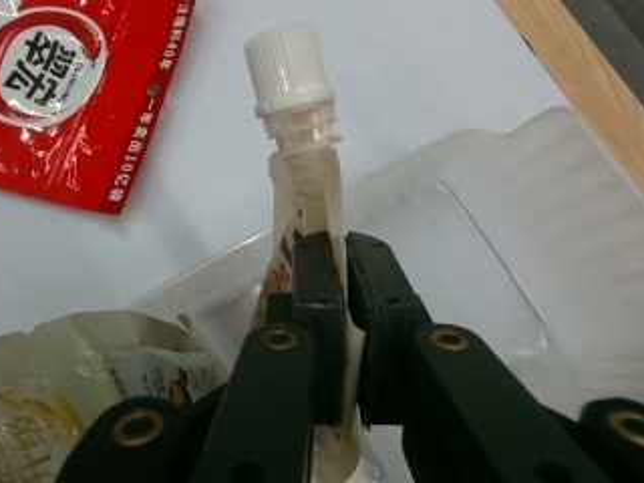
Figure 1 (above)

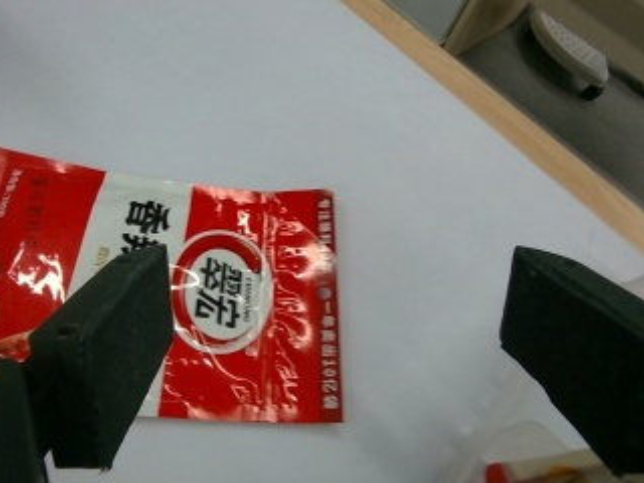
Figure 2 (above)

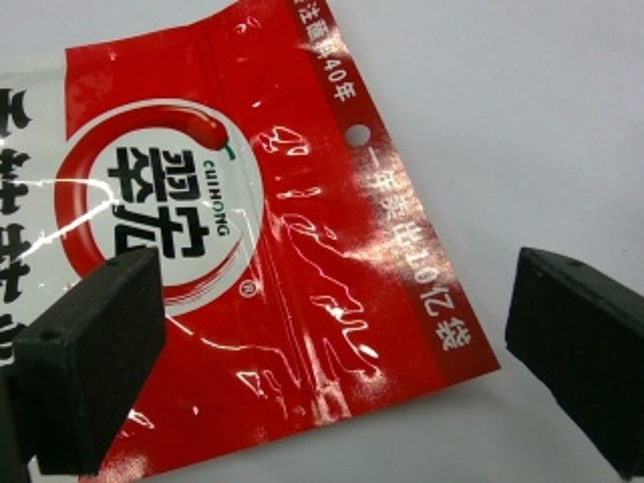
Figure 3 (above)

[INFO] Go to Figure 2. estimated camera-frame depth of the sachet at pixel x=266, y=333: 264mm
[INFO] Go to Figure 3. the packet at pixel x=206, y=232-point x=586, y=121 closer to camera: the packet at pixel x=206, y=232
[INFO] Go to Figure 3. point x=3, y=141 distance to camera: 135mm
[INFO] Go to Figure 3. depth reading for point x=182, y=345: 111mm
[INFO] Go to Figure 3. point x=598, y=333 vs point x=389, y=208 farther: point x=389, y=208
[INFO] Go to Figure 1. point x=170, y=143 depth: 250mm
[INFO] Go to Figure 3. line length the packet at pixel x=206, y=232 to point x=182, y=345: 34mm
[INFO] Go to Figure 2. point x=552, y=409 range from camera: 299mm
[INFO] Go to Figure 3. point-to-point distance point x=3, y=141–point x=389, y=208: 125mm
